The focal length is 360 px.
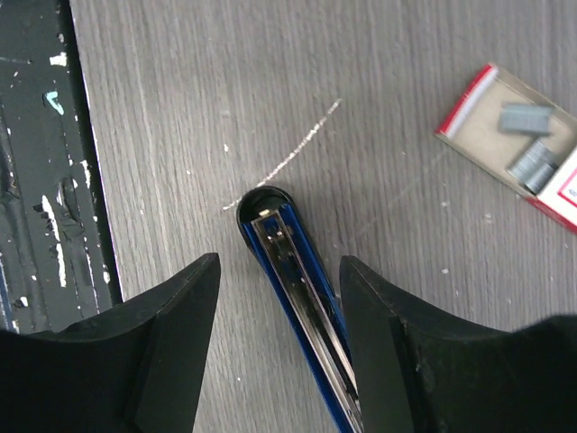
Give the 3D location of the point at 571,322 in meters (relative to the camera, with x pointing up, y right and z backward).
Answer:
(-0.010, 0.029, -0.035)

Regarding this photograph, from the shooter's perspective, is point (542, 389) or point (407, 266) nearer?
point (542, 389)

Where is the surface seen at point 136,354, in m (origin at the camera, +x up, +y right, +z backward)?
(-0.026, -0.028, -0.068)

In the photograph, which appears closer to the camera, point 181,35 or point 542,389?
point 542,389

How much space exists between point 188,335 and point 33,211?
0.140 metres

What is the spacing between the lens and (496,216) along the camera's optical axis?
6.94 inches

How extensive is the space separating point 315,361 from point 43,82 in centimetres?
19.4

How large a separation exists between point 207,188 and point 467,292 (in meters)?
0.144

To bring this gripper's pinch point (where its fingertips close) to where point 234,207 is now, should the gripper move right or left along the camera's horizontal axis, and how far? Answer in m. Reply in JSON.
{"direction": "left", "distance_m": 0.023}

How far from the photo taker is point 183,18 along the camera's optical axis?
0.171 meters

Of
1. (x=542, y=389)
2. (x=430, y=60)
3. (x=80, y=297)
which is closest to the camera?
(x=542, y=389)

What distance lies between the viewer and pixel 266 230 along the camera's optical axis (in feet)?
0.503

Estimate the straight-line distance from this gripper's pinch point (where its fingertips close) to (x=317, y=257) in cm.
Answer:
3.3

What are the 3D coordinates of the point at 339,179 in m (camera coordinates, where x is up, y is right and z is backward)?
(0.021, 0.028, -0.178)

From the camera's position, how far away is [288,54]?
0.561 feet

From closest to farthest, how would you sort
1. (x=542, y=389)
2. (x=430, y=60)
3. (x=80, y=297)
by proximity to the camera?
(x=542, y=389), (x=430, y=60), (x=80, y=297)

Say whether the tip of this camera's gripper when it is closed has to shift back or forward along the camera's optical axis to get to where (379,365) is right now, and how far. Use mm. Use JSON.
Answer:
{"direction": "back", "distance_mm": 59}

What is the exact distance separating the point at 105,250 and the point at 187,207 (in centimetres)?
5.1

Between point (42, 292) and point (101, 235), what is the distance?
0.159ft

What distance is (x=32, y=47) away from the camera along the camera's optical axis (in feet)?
0.576

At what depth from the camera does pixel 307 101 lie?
0.174 m

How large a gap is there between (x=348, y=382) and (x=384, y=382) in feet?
0.297

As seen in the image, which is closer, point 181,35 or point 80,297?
point 181,35

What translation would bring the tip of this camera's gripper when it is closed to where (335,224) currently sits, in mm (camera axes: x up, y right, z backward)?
(16, 29, -32)

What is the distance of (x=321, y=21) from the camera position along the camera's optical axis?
6.62 inches

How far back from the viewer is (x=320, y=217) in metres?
0.181

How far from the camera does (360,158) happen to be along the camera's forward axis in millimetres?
176
